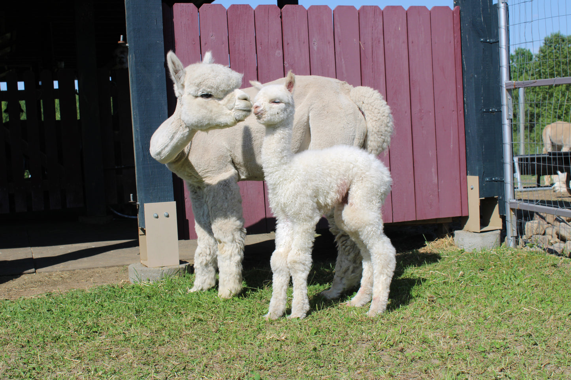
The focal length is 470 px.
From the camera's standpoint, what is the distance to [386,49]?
5.37m

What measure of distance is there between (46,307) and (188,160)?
168 cm

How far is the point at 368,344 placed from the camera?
9.88ft

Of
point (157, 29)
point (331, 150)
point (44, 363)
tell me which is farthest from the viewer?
point (157, 29)

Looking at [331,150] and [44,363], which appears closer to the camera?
[44,363]

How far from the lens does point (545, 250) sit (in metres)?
5.09

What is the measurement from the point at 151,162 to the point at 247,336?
6.69ft

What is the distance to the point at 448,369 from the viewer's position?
2.68 metres

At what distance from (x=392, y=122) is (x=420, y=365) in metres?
2.26

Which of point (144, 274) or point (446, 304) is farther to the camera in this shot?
point (144, 274)

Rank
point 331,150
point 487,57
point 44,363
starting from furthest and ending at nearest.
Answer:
1. point 487,57
2. point 331,150
3. point 44,363

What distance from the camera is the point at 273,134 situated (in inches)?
130

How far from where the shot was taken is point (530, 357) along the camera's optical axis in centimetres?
281

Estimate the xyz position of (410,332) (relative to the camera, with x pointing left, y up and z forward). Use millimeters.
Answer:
(-840, -957, 3166)

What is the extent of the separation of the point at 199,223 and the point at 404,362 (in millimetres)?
2094

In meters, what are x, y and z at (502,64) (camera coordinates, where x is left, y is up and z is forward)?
(-2.47, 1.43, 5.34)

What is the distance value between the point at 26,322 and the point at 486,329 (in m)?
3.34

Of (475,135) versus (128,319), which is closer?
(128,319)

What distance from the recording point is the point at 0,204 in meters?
7.86

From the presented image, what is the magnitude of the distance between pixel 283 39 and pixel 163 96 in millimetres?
1483

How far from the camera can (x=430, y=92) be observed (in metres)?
5.49

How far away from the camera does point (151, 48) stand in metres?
4.38

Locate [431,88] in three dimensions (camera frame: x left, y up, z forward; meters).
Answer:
(-1.70, 1.18, 5.48)
